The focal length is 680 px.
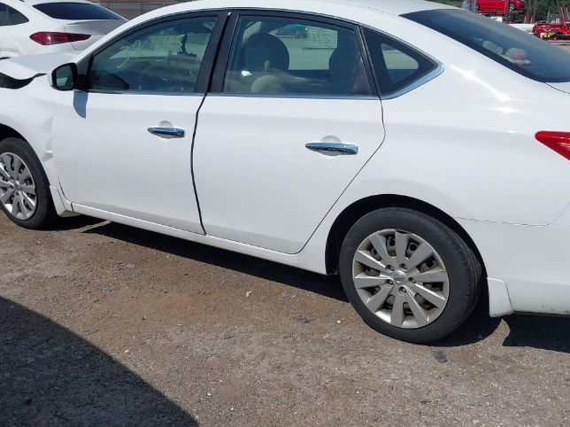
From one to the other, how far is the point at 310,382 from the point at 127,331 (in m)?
1.12

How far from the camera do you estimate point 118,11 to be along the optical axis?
29680mm

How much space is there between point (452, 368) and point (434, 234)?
26.9 inches

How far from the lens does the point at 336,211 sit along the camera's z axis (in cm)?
351

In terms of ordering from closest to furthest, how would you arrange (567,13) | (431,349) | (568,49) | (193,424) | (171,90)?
(193,424), (431,349), (171,90), (568,49), (567,13)

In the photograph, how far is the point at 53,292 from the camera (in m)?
4.30

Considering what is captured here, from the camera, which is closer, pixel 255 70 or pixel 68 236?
pixel 255 70

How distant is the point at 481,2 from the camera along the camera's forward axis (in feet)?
122

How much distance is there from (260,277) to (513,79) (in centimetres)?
214

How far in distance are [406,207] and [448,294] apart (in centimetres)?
47

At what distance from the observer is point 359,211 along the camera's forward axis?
11.6ft

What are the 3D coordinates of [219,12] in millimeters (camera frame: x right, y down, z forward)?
(-391, -1190, 4033)

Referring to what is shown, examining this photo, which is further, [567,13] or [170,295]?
[567,13]

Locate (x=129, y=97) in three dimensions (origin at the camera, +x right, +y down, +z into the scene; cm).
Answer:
(-97, -73, 430)

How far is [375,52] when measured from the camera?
3455 millimetres

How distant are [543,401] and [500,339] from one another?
1.94 ft

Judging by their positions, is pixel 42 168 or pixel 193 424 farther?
pixel 42 168

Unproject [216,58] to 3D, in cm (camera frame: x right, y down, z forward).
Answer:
(-40, -91, 398)

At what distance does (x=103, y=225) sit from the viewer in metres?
5.55

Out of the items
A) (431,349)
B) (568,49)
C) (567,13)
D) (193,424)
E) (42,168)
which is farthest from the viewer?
(567,13)

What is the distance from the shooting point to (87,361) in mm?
3510

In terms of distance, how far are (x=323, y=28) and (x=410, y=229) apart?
121 centimetres

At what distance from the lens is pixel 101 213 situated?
4.69 m
